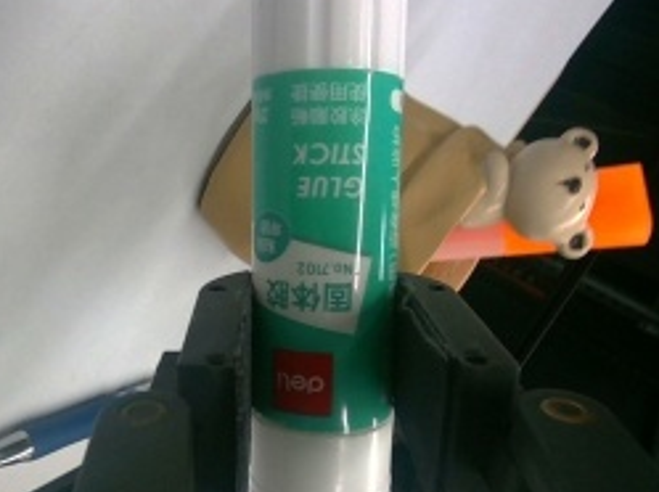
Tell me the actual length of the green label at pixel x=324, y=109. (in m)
0.049 meters.

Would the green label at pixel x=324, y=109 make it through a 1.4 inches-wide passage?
Yep.

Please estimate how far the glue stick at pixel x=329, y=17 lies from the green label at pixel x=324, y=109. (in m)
0.011 meters.

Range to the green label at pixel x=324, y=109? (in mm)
74 millimeters.

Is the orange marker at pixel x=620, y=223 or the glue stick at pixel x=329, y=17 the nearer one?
The glue stick.

